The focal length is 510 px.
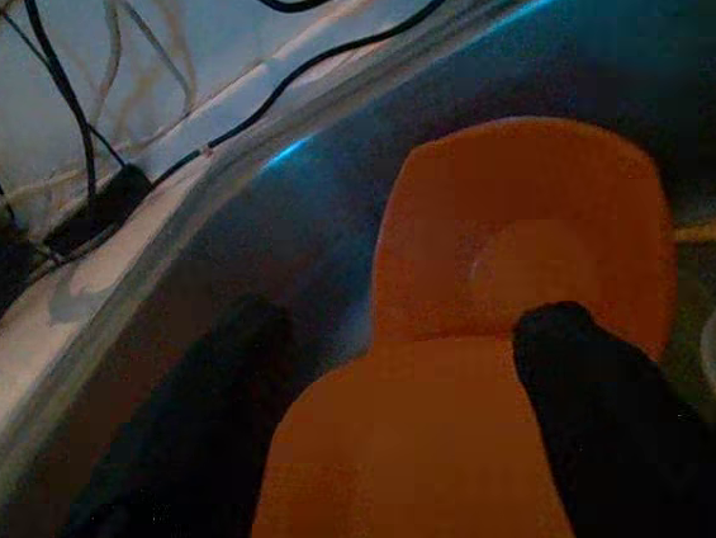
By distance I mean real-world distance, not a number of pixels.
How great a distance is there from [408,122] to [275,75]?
161 millimetres

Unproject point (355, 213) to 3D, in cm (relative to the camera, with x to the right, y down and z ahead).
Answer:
(-0.1, -4.2, 38.4)

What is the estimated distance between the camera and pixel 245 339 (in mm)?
81

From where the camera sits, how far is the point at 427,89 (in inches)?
12.55

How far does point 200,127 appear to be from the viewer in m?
0.49

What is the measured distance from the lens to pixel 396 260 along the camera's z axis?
360 millimetres

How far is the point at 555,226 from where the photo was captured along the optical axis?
11.88 inches

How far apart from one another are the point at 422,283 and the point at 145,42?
1.060ft

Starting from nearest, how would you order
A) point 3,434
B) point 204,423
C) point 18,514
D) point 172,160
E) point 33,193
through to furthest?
point 204,423 < point 18,514 < point 3,434 < point 172,160 < point 33,193

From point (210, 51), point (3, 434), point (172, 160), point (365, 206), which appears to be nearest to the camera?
point (3, 434)

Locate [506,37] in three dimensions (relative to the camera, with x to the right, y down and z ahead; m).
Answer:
(0.085, -0.133, 0.287)

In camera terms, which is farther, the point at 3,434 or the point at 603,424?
the point at 3,434

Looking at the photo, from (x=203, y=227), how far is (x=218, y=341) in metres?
0.31

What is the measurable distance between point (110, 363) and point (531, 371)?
0.916 ft

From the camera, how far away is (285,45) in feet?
1.38

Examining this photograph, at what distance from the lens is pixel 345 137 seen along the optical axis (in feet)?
1.16

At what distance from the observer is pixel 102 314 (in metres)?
0.34

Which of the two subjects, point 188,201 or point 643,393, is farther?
point 188,201

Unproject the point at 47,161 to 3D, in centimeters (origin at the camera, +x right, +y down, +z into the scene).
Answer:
(-34.7, -12.0, 57.5)

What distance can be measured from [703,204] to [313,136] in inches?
10.23

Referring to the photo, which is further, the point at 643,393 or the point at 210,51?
the point at 210,51

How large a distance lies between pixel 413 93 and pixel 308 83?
0.13 m

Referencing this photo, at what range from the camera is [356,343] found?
40.6cm
